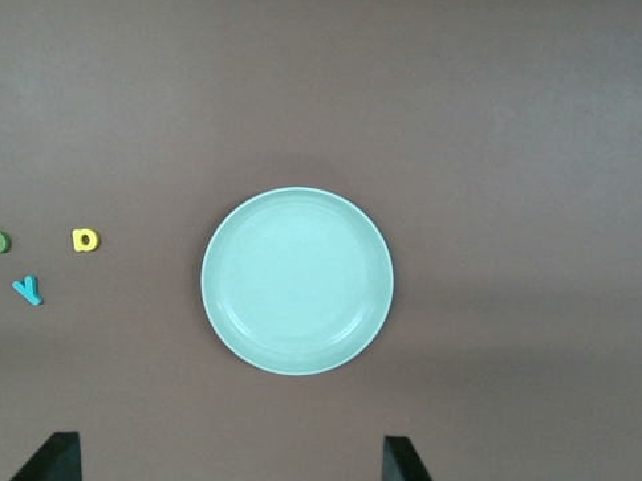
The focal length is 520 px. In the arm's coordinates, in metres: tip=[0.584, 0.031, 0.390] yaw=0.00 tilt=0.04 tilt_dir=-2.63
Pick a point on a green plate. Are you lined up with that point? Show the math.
Green plate: pixel (296, 280)
Spot straight below the gripper: (267, 268)
Error right in the image: about 0.031 m
Error up in the image: about -0.013 m
Image right, in the arm's axes = (cos(yaw), sin(yaw)) = (cos(0.00), sin(0.00)) = (1.000, 0.000)
Image up, in the arm's axes = (-sin(yaw), cos(yaw)) = (0.000, 1.000)
Move = error right * image right + error up * image up = 0.031 * (1.000, 0.000) + (-0.013) * (0.000, 1.000) = (0.031, -0.013) m
New position = tip + move = (0.584, 0.031) + (0.031, -0.013) = (0.615, 0.018) m
Distance to move = sqrt(0.031^2 + (-0.013)^2) = 0.034 m
Lined up (within 0.02 m)? 0.034 >= 0.02, so no
